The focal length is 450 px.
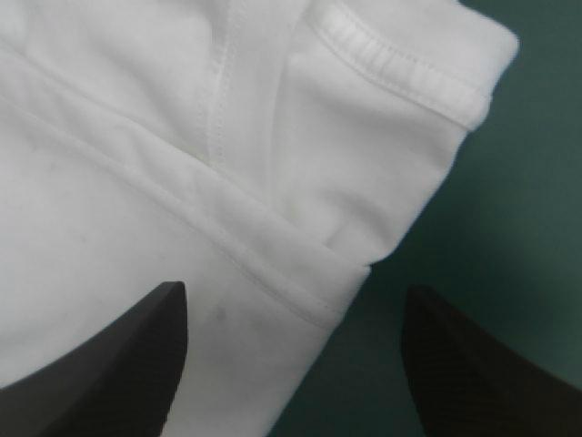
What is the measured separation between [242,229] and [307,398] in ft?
0.217

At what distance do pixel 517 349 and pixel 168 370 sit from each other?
10.8 centimetres

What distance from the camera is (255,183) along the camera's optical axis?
16.9cm

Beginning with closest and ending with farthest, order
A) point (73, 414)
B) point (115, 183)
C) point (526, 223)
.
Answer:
point (73, 414) < point (526, 223) < point (115, 183)

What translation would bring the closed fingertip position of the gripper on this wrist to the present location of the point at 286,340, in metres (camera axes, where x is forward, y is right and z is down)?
(0.044, -0.002, 0.020)

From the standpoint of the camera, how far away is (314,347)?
0.164m

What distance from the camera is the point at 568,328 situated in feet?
0.461

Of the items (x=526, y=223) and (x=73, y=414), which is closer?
(x=73, y=414)

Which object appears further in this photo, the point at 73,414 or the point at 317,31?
the point at 317,31

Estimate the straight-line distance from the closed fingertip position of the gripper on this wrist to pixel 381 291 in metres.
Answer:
0.046

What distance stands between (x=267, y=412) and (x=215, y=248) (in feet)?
0.212

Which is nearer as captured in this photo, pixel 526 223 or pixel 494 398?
pixel 494 398

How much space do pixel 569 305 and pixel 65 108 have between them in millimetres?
197

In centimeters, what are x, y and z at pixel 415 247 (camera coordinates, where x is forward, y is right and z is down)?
(15.3, 4.3, 1.7)

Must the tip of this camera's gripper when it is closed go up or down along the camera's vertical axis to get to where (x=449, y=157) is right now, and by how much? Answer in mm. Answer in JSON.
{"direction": "up", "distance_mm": 45}

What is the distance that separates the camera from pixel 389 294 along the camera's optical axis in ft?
0.512

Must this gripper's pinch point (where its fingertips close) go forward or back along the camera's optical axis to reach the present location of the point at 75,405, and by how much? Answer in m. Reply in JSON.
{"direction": "back", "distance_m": 0.057}

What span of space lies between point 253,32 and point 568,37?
10.4 centimetres

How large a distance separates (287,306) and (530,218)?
0.286 ft

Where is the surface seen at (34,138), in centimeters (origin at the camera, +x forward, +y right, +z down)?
(19.4, -10.9, -2.5)

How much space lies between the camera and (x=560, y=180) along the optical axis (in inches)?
5.60

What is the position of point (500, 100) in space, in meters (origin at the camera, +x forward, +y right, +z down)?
(0.147, 0.068, -0.031)

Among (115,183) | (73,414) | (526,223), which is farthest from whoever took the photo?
(115,183)

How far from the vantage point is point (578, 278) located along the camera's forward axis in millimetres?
140

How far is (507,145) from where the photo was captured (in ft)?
0.481

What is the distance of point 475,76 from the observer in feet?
0.465

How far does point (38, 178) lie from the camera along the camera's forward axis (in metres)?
0.195
